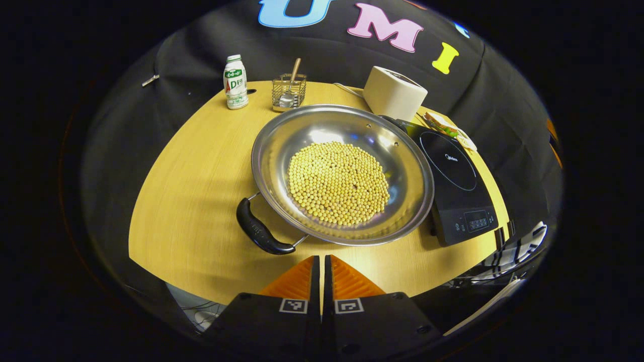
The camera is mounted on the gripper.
Question: Pick the nearer of the black induction cooktop near (x=455, y=176) and the yellow table near (x=196, y=176).
Answer: The yellow table

Question: Camera-to-wide steel pot near (x=400, y=178) range?
Answer: About 26.2 cm

Question: So how far away from us is the point at (x=348, y=90) in this picture?
Answer: About 55.3 cm

Question: Is the white toaster near (x=394, y=93) less than 22 cm out from the lens? True or false?
Answer: False

Question: Find the depth of the white bottle near (x=235, y=82).
Answer: About 30.4 cm

Question: What depth would a depth sensor at the camera report for the spoon near (x=288, y=92)?
Answer: About 34.4 cm

